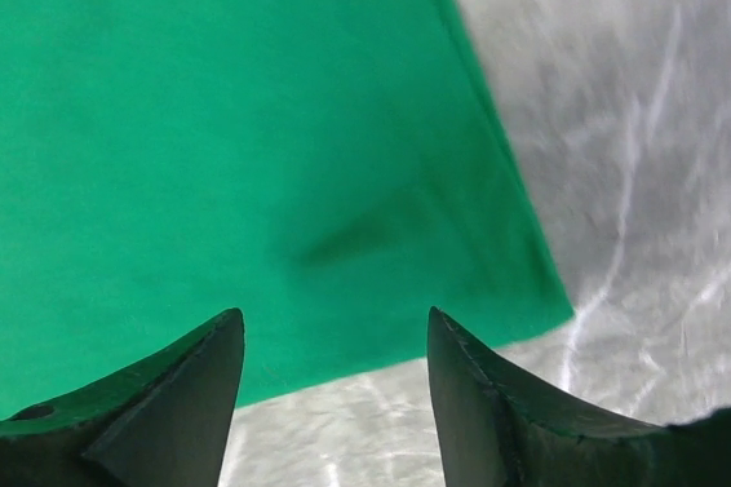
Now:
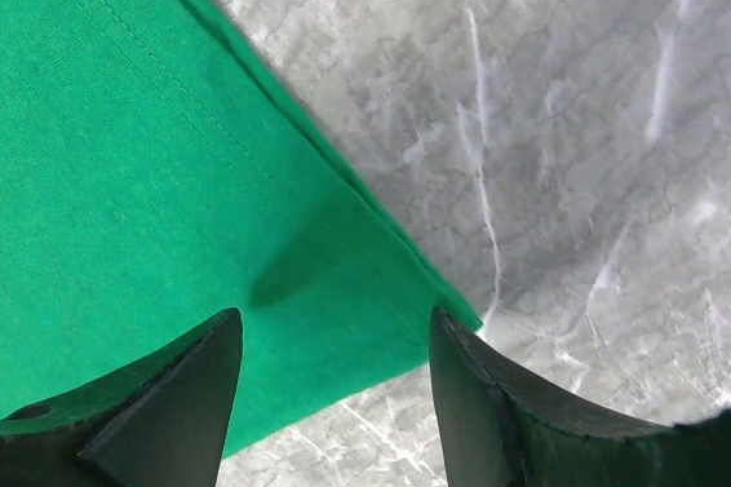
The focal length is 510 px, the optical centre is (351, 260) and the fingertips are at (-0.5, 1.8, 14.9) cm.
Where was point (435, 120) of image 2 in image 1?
[608, 109]
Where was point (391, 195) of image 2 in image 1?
[542, 173]
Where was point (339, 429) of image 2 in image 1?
[410, 386]
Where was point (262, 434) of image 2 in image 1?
[333, 377]
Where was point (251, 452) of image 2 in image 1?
[317, 393]
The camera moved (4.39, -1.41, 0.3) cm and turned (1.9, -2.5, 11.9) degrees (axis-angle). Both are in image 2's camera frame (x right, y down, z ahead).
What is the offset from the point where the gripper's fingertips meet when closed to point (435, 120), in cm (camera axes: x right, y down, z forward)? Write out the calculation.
In image 1: (608, 109)
Lens distortion: small
Corrected for the turn = (608, 109) rotated by (-1.9, 2.5, -11.9) degrees = (598, 72)
Parallax in x = 598 - 435 = 163 px
Pixels from centre = 598 - 351 = 247 px
Depth = (focal length * move right - pixels from centre * move ahead) / parallax = (510 * 4.39 - 247 * 0.3) / 163 = (2238.9 - 74.1) / 163 = 2164.8 / 163 = 13.3 cm
Right of the camera = (x - centre x) * depth / focal length = (435 - 351) * 13.3 / 510 = 2.2 cm
Down from the camera = (y - centre y) * depth / focal length = (120 - 260) * 13.3 / 510 = -3.7 cm
Offset = (right, down, depth) - fingertips = (2.2, -3.7, 13.3) - (-0.5, 1.8, 14.9) = (2.7, -5.5, -1.6) cm
Between the fingers? no
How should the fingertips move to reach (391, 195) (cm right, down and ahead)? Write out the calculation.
In image 1: (542, 173)
Lens distortion: small
Corrected for the turn = (542, 173) rotated by (-1.9, 2.5, -11.9) degrees = (546, 149)
Parallax in x = 546 - 391 = 155 px
Pixels from centre = 546 - 351 = 195 px
Depth = (focal length * move right - pixels from centre * move ahead) / parallax = (510 * 4.39 - 195 * 0.3) / 155 = (2238.9 - 58.5) / 155 = 2180.4 / 155 = 14.1 cm
Right of the camera = (x - centre x) * depth / focal length = (391 - 351) * 14.1 / 510 = 1.1 cm
Down from the camera = (y - centre y) * depth / focal length = (195 - 260) * 14.1 / 510 = -1.8 cm
Offset = (right, down, depth) - fingertips = (1.1, -1.8, 14.1) - (-0.5, 1.8, 14.9) = (1.6, -3.6, -0.8) cm
Between the fingers? no
